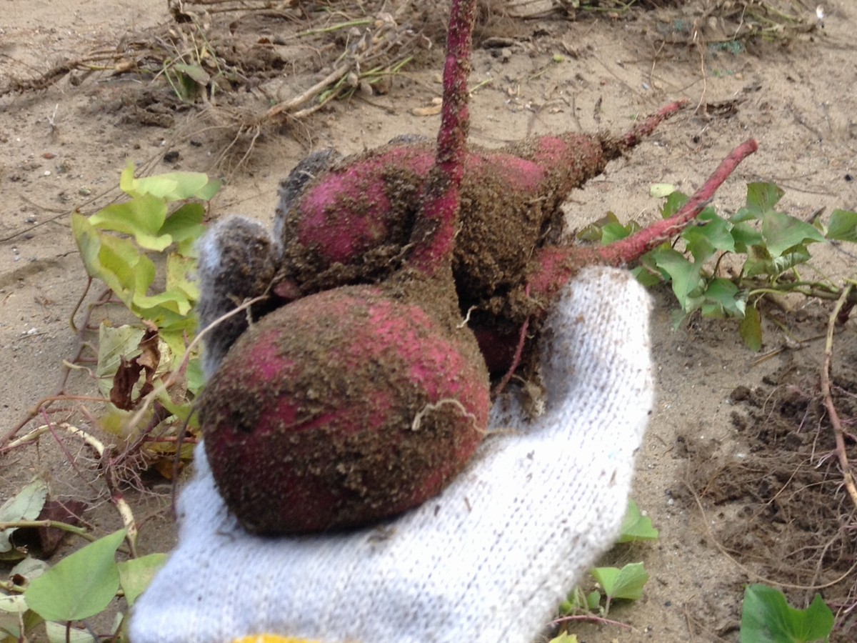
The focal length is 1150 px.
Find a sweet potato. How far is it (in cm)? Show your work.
Position in the image: (387, 198)
Opposite edges: (278, 240), (678, 106)
Size in the image = √((678 − 278)² + (240 − 106)²) = 422 px
Actual size ≈ 14.7 cm
Distance = focal length × actual size / size in the image = 1150 × 14.7 / 422 = 40.1 cm
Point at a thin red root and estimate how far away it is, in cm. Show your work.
Position in the image: (631, 246)
Opposite edges: (532, 288), (757, 148)
Size in the image = √((757 − 532)² + (288 − 148)²) = 265 px
Actual size ≈ 10.1 cm
Distance = focal length × actual size / size in the image = 1150 × 10.1 / 265 = 43.8 cm
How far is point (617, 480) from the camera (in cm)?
37.4
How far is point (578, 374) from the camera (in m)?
0.402
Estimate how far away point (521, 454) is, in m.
0.381
